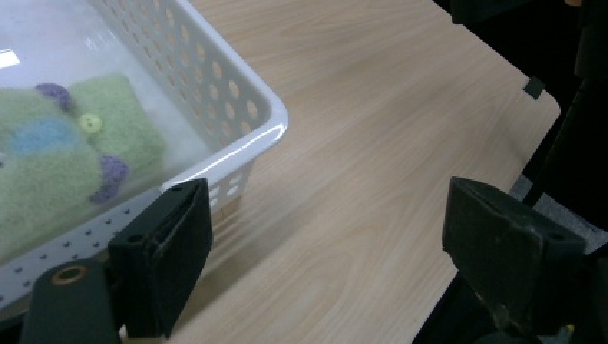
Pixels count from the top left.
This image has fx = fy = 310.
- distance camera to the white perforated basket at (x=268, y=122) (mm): 135
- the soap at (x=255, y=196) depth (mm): No soap in this image
